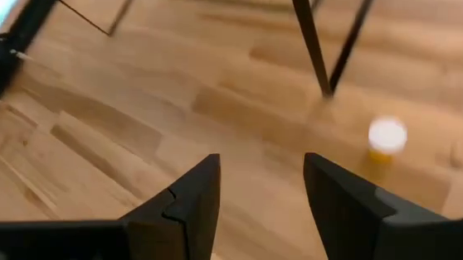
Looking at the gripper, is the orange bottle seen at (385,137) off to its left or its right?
Right, as far as I can tell.
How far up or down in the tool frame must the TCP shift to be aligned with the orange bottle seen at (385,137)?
Move the gripper 3.0 centimeters down.
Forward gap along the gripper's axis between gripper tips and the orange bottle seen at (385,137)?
About 8.9 centimeters.
